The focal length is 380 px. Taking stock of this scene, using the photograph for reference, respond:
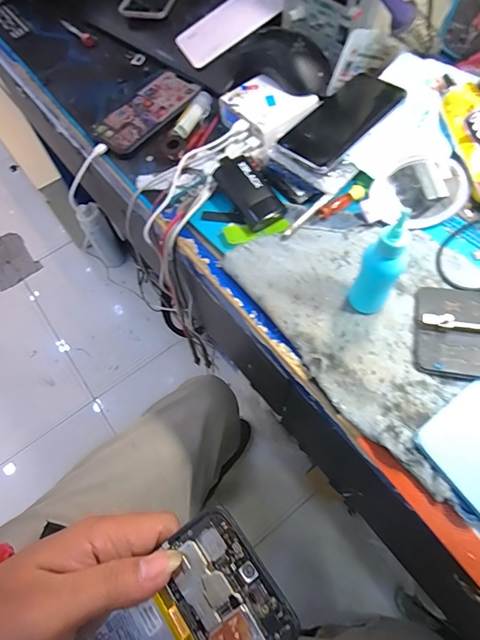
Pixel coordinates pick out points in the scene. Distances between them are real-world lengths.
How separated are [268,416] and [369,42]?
2.017 ft

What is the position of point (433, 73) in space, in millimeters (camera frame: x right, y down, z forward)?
(232, -295, 467)

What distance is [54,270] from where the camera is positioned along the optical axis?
1.493 meters

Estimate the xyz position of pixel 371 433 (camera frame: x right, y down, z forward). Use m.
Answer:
(0.110, 0.095, 0.322)

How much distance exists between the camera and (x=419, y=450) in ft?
1.015

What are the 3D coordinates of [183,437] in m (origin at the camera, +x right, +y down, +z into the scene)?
(-0.082, 0.167, 0.547)

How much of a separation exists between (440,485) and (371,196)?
293 mm

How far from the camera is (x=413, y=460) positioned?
12.15 inches

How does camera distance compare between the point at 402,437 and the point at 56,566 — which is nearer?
the point at 56,566

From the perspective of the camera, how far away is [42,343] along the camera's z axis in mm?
1372

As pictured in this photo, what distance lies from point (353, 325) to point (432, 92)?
0.315m

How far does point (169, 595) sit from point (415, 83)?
56.1 centimetres

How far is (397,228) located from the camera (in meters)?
0.290

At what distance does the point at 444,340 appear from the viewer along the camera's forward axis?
34.9cm

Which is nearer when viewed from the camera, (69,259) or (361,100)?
(361,100)

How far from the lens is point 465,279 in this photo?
38.5 cm

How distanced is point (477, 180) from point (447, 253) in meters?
0.090

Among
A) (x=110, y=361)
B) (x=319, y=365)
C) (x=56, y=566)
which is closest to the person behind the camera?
(x=56, y=566)

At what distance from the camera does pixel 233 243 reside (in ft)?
1.379

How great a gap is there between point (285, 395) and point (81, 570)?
15.09 inches

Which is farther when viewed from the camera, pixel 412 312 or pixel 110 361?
pixel 110 361

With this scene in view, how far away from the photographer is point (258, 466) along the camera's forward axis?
1073mm

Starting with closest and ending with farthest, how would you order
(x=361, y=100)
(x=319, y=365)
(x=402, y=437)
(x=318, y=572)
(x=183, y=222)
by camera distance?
(x=402, y=437) < (x=319, y=365) < (x=183, y=222) < (x=361, y=100) < (x=318, y=572)
